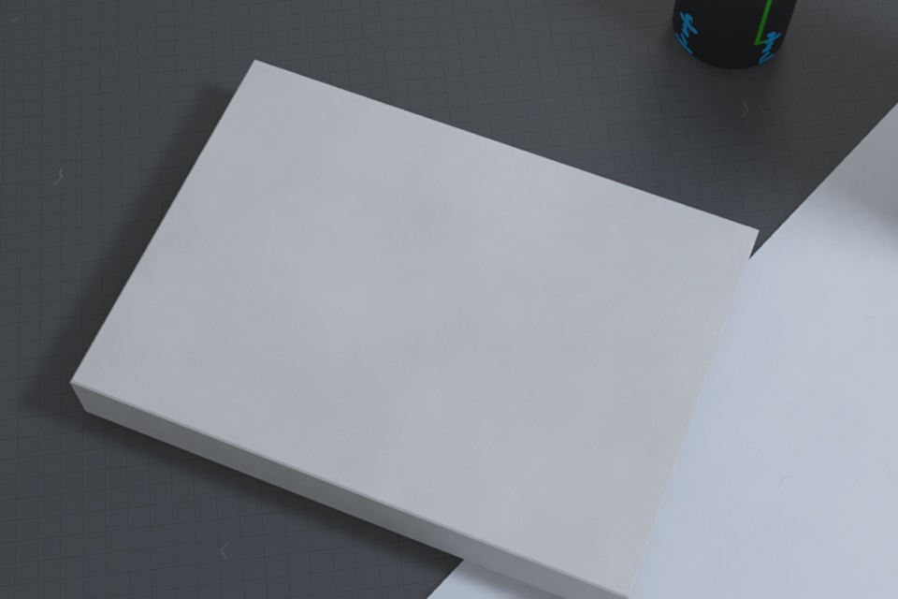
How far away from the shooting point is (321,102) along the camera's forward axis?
2.066 feet

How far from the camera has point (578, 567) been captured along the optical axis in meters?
0.536

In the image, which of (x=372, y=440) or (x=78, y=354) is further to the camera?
(x=78, y=354)

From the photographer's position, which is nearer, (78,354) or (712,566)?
(712,566)

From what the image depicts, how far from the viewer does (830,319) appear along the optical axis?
0.616 meters

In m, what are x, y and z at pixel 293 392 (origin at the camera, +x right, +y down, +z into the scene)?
(-0.060, 0.036, 0.567)

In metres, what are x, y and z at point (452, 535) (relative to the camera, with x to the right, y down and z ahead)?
(0.001, 0.088, 0.548)

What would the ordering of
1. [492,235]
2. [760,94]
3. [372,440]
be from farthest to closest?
1. [760,94]
2. [492,235]
3. [372,440]

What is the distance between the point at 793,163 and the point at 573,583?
0.747ft

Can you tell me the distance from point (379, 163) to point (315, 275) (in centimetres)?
5.9

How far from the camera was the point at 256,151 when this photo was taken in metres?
0.618

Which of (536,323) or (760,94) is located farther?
(760,94)

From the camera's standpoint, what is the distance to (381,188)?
61.0 centimetres

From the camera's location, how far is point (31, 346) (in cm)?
61.1

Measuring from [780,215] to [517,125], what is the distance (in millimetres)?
123

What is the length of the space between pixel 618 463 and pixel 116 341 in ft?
0.660

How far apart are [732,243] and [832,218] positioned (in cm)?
6.6

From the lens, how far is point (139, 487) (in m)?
0.583

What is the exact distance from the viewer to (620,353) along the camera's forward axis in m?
0.575

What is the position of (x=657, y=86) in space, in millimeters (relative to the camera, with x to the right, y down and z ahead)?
(95, -98, 673)

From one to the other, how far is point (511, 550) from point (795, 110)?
0.845 ft

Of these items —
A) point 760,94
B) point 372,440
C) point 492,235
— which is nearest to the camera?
point 372,440

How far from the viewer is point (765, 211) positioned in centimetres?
64.3
